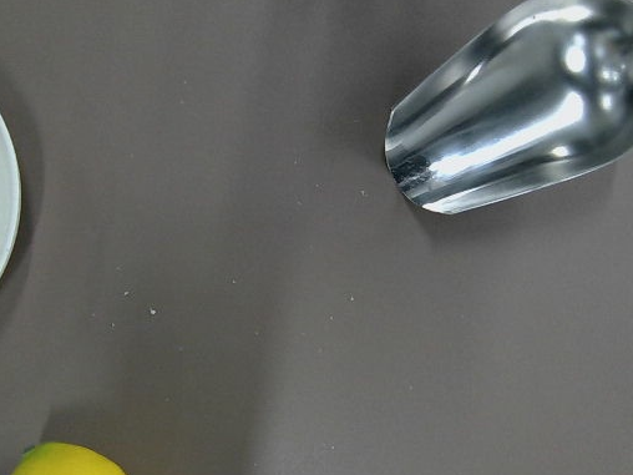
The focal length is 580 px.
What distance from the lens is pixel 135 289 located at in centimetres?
34.0

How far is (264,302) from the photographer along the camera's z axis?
13.37 inches

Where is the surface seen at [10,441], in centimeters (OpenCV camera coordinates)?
(-18.2, 12.2, 33.4)

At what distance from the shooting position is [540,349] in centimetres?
33.8

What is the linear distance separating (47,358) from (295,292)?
153mm

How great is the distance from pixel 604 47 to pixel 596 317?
0.492ft

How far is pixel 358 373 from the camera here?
33.7 centimetres

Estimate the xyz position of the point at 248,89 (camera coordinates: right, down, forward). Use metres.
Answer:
(-0.041, -0.089, 0.347)

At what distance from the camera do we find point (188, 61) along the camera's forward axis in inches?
13.69

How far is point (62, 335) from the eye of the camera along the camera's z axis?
0.338m

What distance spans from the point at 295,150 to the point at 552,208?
6.08 inches

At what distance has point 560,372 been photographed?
1.107ft

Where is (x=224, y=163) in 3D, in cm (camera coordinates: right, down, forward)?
(-5.5, -4.4, 34.4)

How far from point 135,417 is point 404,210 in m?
0.201

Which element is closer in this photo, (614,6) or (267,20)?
(614,6)

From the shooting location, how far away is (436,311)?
34.0 cm

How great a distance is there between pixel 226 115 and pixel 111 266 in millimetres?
114

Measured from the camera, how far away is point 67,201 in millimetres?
343

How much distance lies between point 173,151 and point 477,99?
0.178m
